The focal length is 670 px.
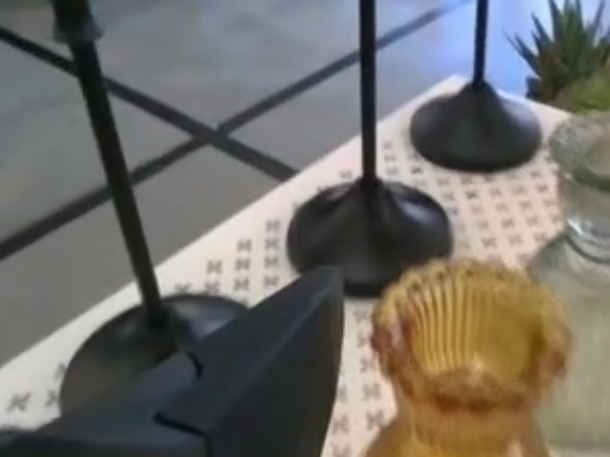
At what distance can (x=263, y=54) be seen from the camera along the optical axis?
105.67 inches

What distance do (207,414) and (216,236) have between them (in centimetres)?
22.6

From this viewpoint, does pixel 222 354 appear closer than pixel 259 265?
Yes

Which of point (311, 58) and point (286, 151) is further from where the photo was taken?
point (311, 58)

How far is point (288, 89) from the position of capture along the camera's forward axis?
8.017 ft

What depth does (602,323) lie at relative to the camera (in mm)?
185

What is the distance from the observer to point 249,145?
7.151 feet

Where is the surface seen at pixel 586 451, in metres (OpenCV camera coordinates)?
(0.085, 0.069, 0.196)

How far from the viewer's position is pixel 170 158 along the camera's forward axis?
2166 mm

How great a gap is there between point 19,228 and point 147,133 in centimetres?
50.9

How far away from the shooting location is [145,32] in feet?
9.551

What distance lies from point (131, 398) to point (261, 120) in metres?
2.253

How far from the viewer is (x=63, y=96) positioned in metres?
2.545

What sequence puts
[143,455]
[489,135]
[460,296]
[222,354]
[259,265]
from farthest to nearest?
[489,135] → [259,265] → [460,296] → [222,354] → [143,455]

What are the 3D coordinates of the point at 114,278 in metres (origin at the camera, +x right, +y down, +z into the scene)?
(-0.456, 0.118, 1.784)

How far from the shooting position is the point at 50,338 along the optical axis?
25.6 cm

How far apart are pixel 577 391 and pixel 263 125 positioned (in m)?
2.119

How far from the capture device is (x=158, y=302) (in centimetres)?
21.0

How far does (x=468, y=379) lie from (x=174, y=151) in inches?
83.60

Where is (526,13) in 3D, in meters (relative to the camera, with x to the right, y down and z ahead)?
(0.980, -0.962, 2.820)

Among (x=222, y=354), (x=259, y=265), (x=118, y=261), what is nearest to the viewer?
(x=222, y=354)

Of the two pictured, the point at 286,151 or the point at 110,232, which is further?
the point at 286,151

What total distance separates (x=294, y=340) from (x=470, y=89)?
26.7 cm
